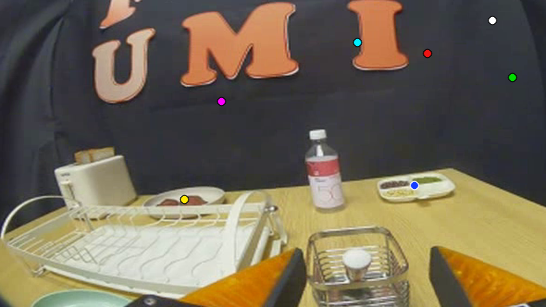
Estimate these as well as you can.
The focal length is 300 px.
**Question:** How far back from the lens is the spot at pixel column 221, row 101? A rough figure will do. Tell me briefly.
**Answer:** Around 82 cm.

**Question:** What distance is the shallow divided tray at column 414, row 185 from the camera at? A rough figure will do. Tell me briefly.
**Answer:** 57 cm, roughly.

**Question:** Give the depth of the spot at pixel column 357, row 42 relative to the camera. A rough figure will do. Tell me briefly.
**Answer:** 73 cm from the camera.

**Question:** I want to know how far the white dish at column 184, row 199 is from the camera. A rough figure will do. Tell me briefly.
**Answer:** Somewhere near 71 cm.

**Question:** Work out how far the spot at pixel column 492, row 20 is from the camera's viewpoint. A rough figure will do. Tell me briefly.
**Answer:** 63 cm or so.

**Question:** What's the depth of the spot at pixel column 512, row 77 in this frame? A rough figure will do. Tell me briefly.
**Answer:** Somewhere near 64 cm.

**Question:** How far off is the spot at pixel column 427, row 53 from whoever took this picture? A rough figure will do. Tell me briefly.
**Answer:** Roughly 70 cm from the viewpoint.

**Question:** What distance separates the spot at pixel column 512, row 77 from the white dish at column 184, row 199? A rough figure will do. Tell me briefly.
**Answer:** 97 cm or so.

